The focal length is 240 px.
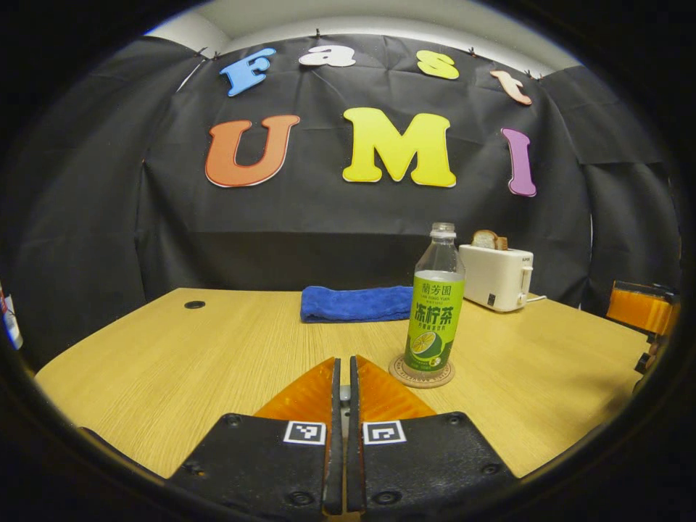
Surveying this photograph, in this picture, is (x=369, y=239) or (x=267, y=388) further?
(x=369, y=239)

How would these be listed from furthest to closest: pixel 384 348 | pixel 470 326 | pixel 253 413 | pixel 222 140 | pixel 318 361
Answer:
pixel 222 140, pixel 470 326, pixel 384 348, pixel 318 361, pixel 253 413

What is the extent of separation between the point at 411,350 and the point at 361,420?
0.608 ft

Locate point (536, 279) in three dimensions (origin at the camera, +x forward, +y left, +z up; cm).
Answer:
(65.0, -70.1, -7.1)

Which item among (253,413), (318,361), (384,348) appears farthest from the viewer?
(384,348)

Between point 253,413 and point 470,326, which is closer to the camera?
point 253,413

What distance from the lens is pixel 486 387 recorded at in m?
0.20

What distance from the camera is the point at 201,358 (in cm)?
25.5

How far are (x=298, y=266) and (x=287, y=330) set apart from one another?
0.879 ft

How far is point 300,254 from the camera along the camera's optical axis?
0.61m

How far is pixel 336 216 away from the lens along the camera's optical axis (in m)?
0.61

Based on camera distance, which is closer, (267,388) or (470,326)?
(267,388)

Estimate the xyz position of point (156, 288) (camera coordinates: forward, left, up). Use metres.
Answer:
(0.595, 0.664, -0.102)

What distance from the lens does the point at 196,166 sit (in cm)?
58.5

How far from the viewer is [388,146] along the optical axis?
0.61 metres

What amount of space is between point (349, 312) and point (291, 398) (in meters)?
0.36

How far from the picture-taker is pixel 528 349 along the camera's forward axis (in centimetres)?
26.6

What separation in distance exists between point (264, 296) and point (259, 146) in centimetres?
51.7

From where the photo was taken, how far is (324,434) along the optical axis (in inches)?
2.30

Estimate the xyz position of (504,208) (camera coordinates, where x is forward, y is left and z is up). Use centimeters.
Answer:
(61.8, -51.7, 20.0)

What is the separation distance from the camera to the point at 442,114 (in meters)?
0.60

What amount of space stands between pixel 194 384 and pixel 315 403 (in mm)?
219

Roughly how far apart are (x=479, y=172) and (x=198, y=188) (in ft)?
2.93
